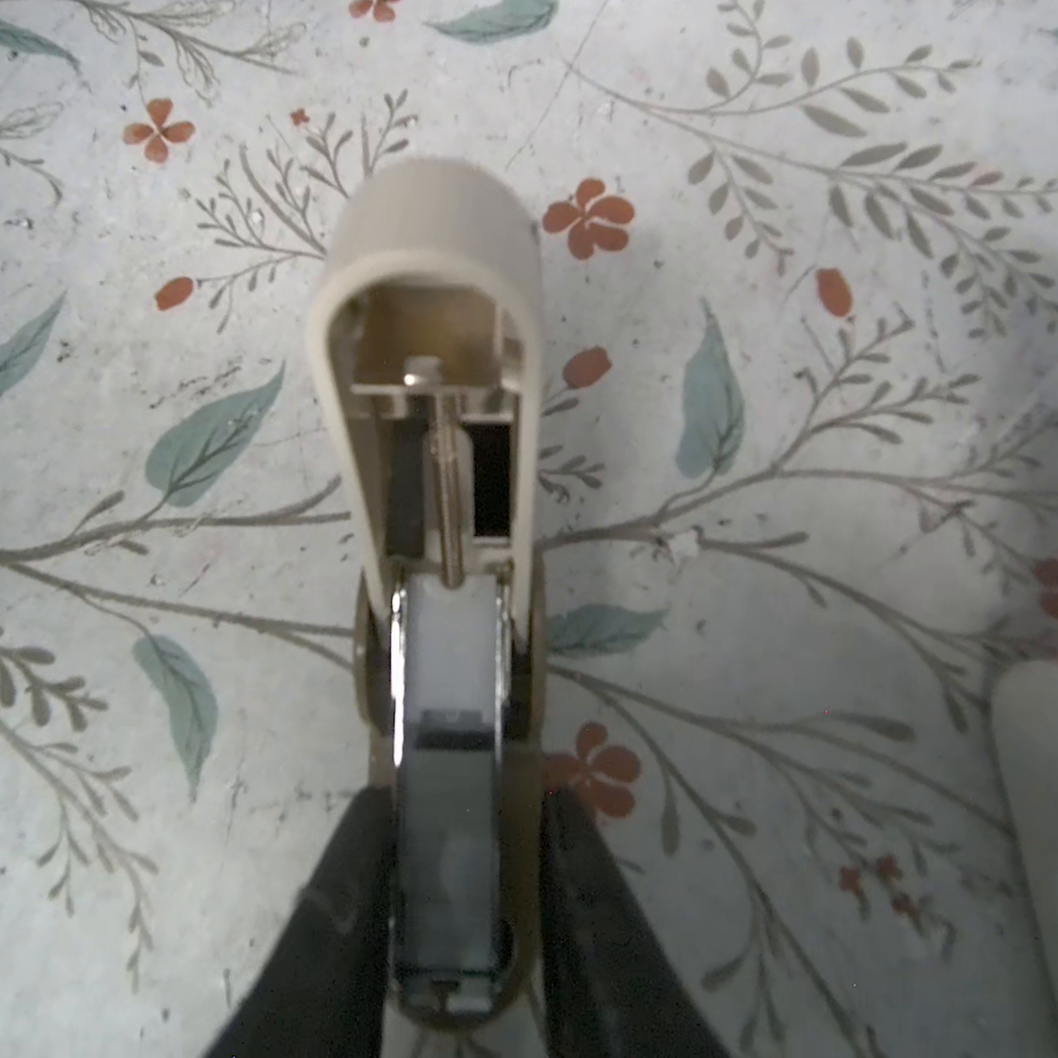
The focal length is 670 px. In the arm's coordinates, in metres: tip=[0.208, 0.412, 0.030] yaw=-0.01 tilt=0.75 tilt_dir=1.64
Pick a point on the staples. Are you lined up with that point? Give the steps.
Staples: pixel (443, 834)
Where the gripper would land, going straight down: (458, 825)
Gap right in the picture ≈ -0.001 m
Gap up in the picture ≈ 0.001 m
Picture right, in the arm's axes = (cos(yaw), sin(yaw)) = (cos(-0.01), sin(-0.01)) = (1.000, -0.010)
Picture up, in the arm's axes = (-sin(yaw), cos(yaw)) = (0.010, 1.000)
Move = gap right * picture right + gap up * picture up = -0.001 * (1.000, -0.010) + 0.001 * (0.010, 1.000) = (-0.001, 0.001) m
Goal = tip + move = (0.208, 0.412) + (-0.001, 0.001) = (0.207, 0.413) m
Distance to move = sqrt((-0.001)^2 + 0.001^2) = 0.001 m
Lined up (within 0.02 m)? 0.001 < 0.02, so yes
